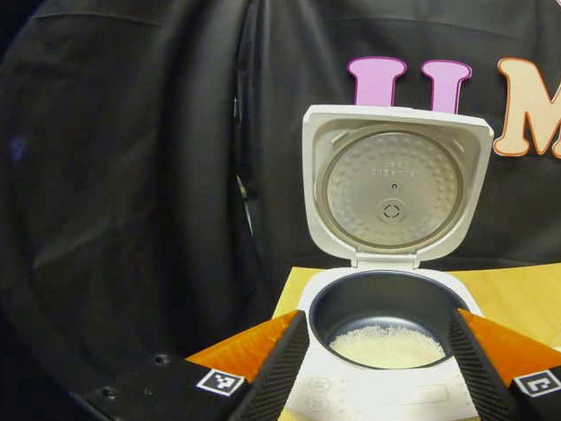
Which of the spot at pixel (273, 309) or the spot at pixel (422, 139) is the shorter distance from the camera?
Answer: The spot at pixel (422, 139).
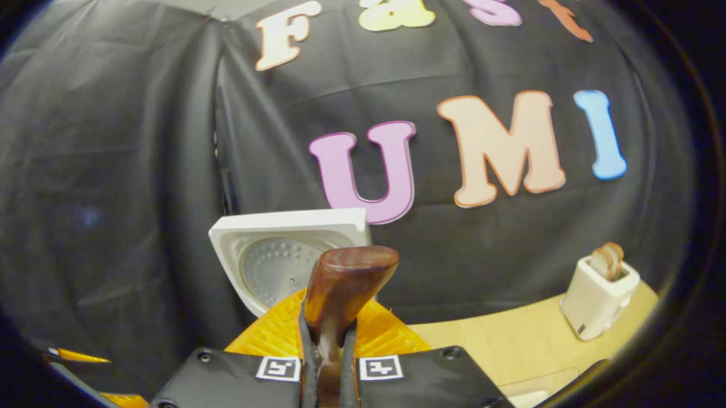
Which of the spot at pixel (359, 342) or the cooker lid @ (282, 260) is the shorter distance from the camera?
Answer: The spot at pixel (359, 342).
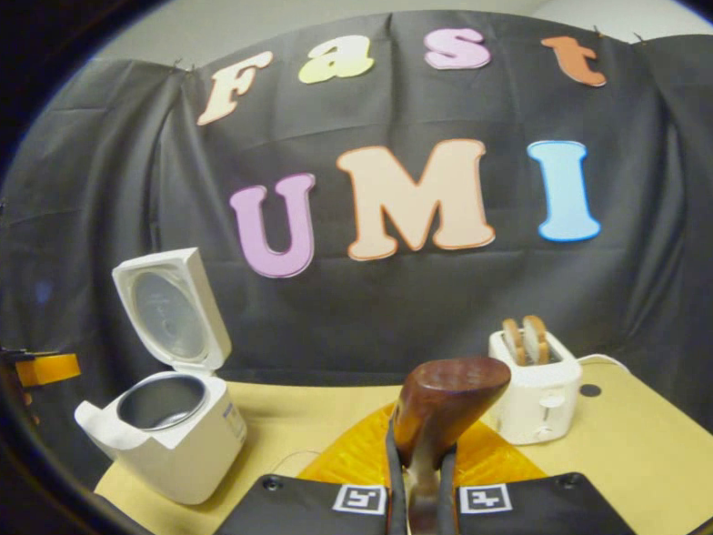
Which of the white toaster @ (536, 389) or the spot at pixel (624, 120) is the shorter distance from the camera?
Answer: The white toaster @ (536, 389).
